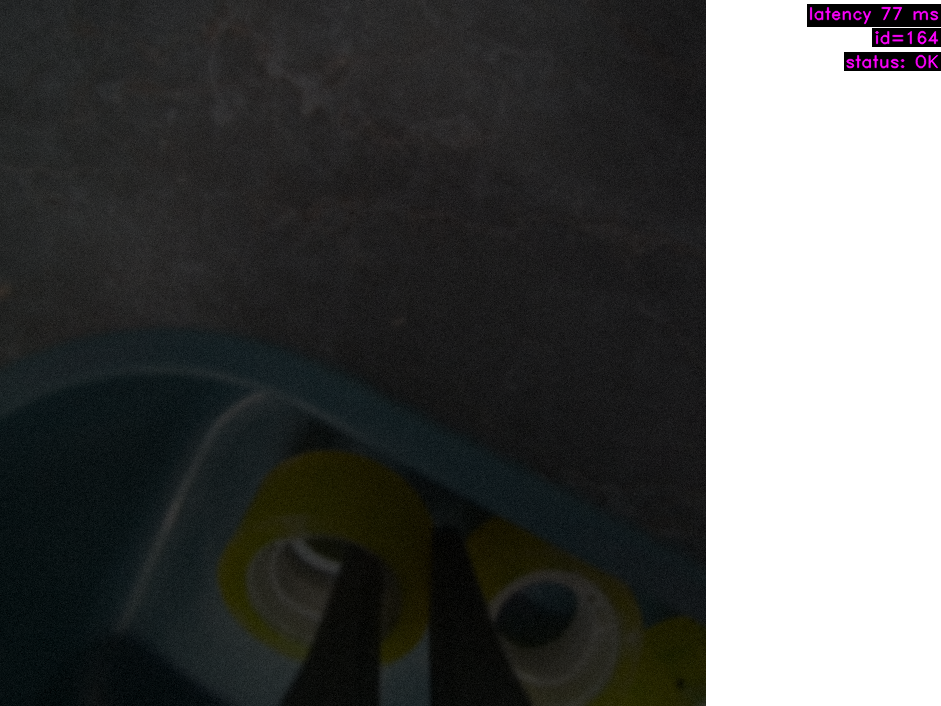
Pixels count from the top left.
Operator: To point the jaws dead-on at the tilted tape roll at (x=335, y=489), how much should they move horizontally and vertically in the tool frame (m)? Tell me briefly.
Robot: Jog 0.015 metres to the left and 0.024 metres up.
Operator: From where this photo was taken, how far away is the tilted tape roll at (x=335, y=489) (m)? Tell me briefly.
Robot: The depth is 0.085 metres.
